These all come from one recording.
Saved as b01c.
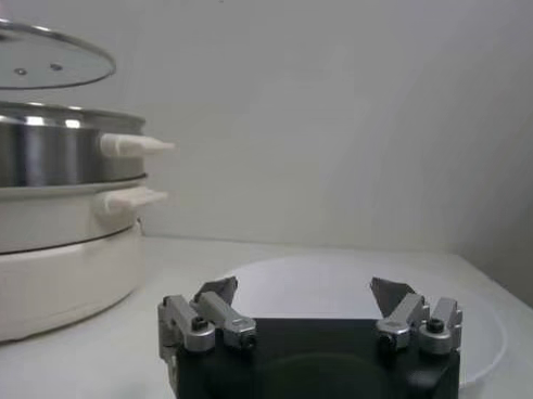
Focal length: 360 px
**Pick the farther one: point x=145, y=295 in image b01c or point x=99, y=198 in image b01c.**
Point x=145, y=295 in image b01c.

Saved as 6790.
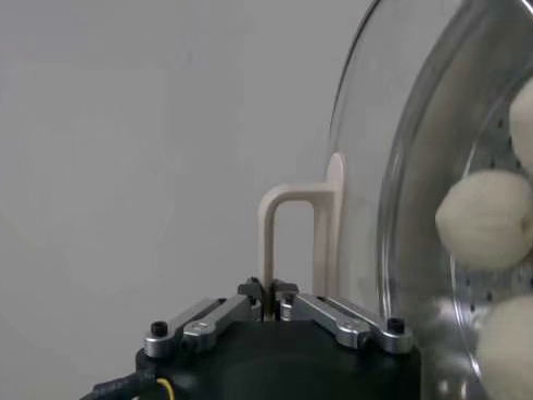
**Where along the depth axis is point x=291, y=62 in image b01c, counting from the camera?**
673mm.

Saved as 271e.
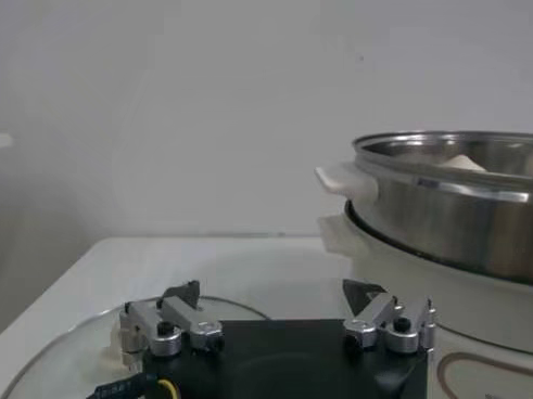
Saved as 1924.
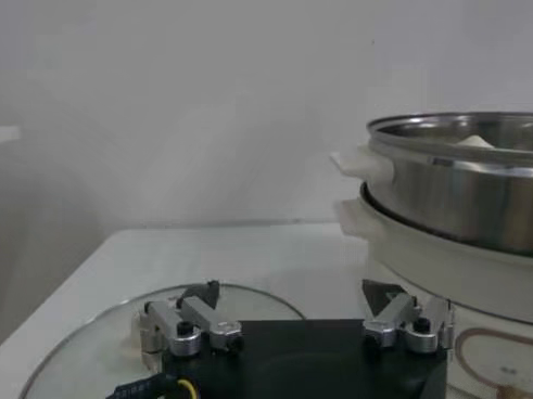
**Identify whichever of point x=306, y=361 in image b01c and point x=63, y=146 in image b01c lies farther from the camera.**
Point x=63, y=146 in image b01c.

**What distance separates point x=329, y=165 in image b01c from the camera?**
695mm.

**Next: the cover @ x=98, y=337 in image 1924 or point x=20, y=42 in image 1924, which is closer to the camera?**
The cover @ x=98, y=337 in image 1924.

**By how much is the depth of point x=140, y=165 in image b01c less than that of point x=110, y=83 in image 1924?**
183mm.

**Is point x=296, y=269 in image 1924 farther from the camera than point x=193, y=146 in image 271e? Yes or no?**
No.

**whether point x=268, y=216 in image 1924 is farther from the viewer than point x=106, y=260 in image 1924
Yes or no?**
Yes.

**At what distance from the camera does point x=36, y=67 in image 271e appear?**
606mm.

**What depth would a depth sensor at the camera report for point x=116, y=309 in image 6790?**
529mm.

